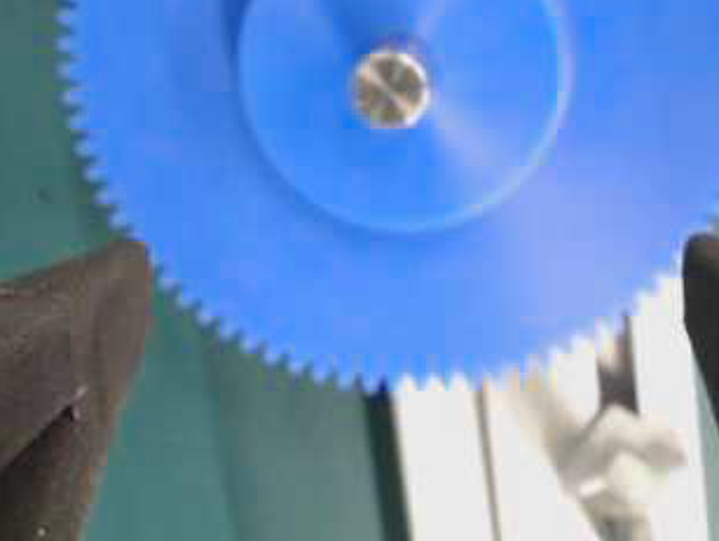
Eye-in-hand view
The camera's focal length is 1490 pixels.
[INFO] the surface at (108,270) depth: 16 centimetres
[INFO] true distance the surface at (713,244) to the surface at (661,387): 15 centimetres
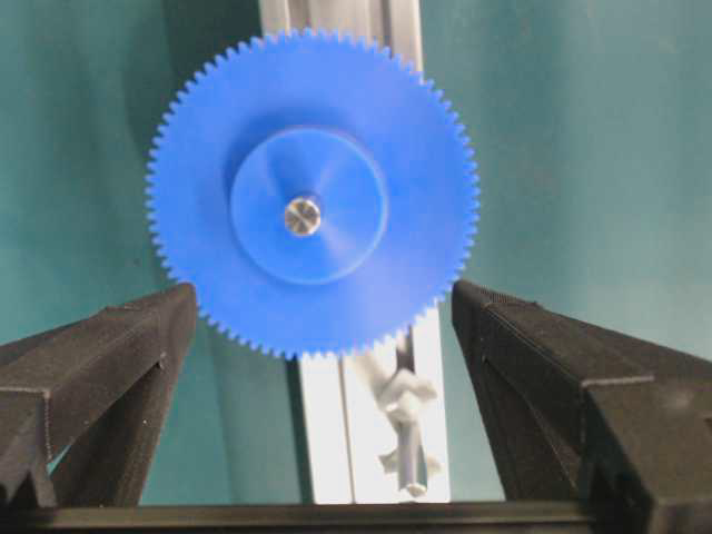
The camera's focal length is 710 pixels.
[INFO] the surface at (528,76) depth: 30 centimetres
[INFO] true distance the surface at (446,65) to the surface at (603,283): 12 centimetres
